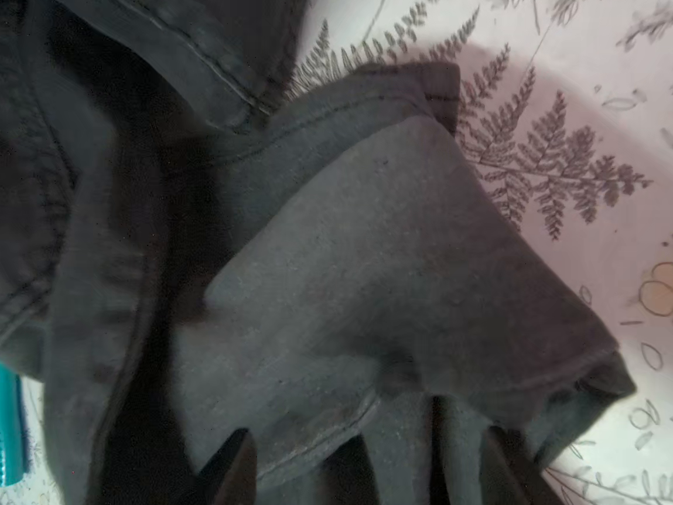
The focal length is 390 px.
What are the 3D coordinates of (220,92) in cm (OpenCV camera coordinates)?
(-4.4, -5.8, 15.2)

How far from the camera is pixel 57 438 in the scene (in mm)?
160

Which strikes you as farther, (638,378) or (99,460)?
(99,460)

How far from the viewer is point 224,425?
0.151 metres

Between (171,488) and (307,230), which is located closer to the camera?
(307,230)

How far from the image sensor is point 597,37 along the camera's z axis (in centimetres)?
12.3

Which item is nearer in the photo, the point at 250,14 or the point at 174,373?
the point at 250,14

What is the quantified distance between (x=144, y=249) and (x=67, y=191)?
3.8 cm

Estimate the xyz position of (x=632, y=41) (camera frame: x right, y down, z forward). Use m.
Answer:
(0.097, -0.065, 0.118)

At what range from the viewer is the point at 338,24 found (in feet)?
0.557

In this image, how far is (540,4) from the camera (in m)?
0.130

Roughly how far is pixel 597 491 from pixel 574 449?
1.4cm

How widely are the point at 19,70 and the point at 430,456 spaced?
20.8cm

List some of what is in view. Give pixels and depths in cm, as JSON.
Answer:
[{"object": "cloth", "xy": [360, 282], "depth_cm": 11.2}]

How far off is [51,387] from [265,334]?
0.296ft

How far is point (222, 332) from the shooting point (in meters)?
0.153

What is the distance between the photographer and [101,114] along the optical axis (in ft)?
0.537

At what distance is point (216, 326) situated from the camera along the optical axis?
0.157m
